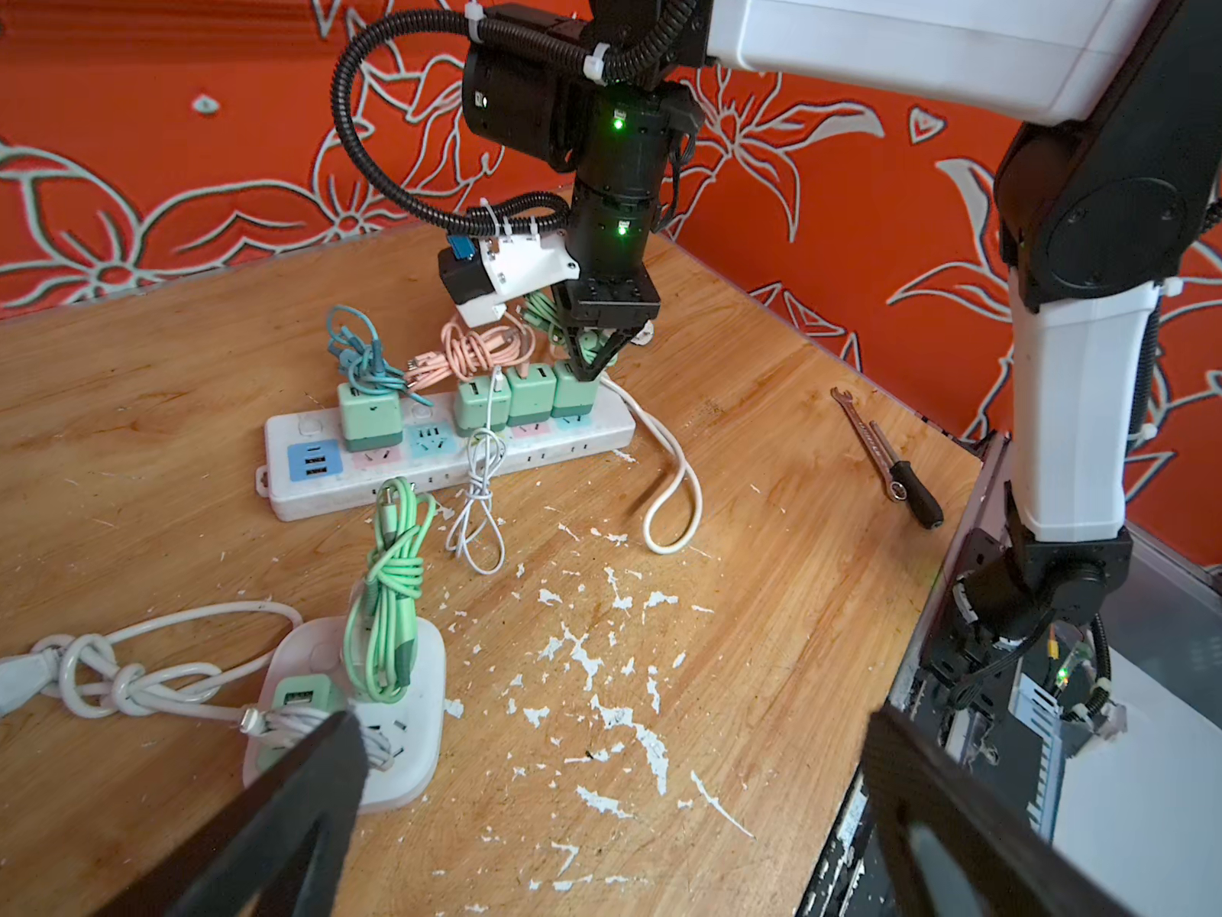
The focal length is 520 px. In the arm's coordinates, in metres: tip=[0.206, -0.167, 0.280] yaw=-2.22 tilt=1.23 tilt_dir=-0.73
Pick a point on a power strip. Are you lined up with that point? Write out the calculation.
Power strip: at (345, 497)
Spot straight below the gripper: (503, 889)
Gap right in the picture ≈ -0.150 m
Gap up in the picture ≈ 0.215 m
Picture right, in the arm's axes = (cos(yaw), sin(yaw)) = (cos(-2.22), sin(-2.22)) = (-0.605, -0.797)
Picture up, in the arm's axes = (-sin(yaw), cos(yaw)) = (0.797, -0.605)
Move = gap right × picture right + gap up × picture up = -0.150 × (-0.605, -0.797) + 0.215 × (0.797, -0.605) = (0.262, -0.011) m
Goal = tip + move = (0.206, -0.167) + (0.262, -0.011) = (0.468, -0.178) m
Distance to move = √(0.262² + (-0.011)²) = 0.262 m
Lined up (within 0.02 m)? 0.262 ≥ 0.02, so no
